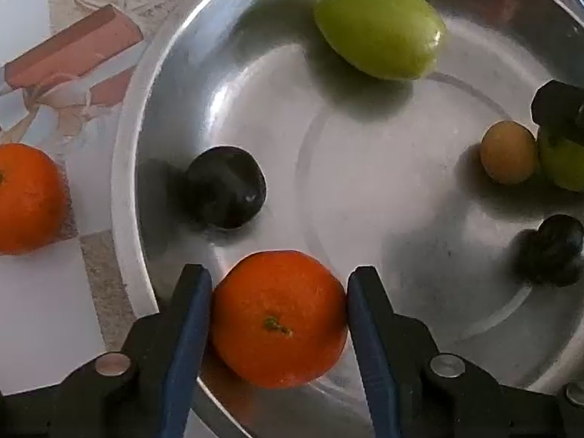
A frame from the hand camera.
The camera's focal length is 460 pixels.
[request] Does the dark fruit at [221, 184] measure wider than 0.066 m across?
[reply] No.
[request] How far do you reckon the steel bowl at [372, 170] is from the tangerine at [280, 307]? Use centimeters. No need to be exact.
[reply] I'd say 8 cm.
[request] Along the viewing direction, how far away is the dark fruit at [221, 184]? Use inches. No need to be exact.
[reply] Approximately 6 in.
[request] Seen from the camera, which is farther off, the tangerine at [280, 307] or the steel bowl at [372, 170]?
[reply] I think the steel bowl.
